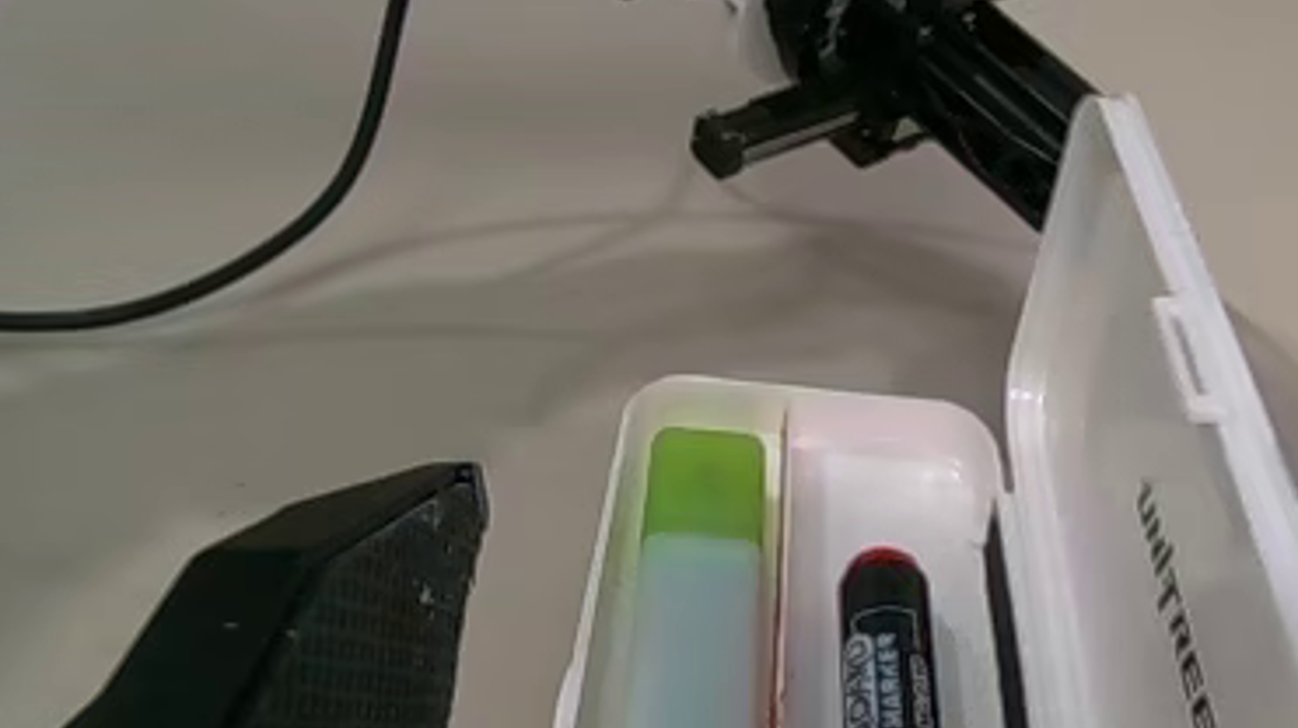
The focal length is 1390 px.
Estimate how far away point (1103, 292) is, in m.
0.256
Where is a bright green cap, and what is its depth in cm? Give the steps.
Pixel: (708, 477)
Edge pixels: (650, 480), (765, 488)
Span in the image = √((765 - 650)² + (488 - 480)²) = 115 px
True span ≈ 2.6 cm
Distance = focal length · true span / span in the image = 1390 · 2.6 / 115 = 31.4 cm
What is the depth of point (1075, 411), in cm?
27.0
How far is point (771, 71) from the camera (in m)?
0.334
